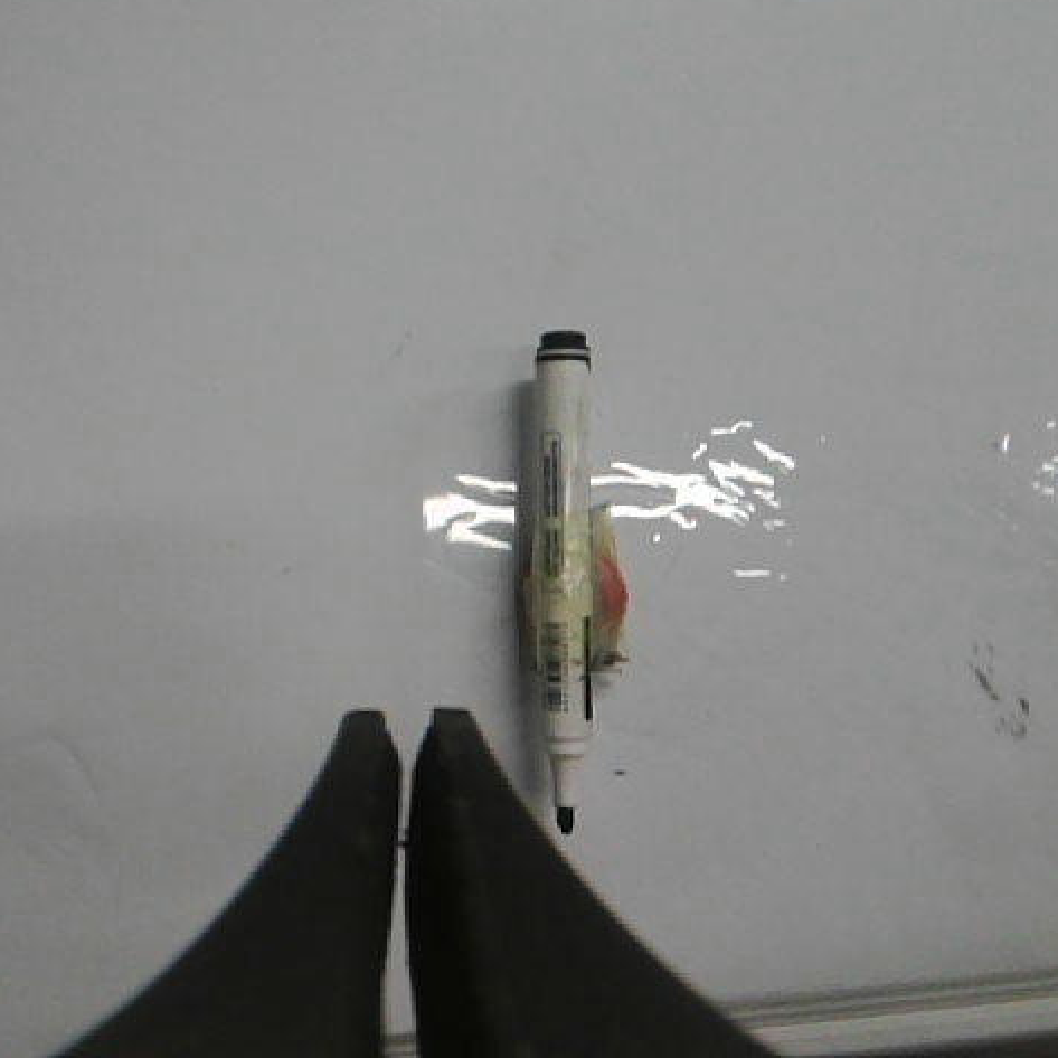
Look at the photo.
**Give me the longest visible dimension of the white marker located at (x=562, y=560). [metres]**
0.14 metres.

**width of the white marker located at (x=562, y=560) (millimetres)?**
15 millimetres.

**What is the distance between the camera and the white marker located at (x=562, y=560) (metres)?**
0.30 metres.

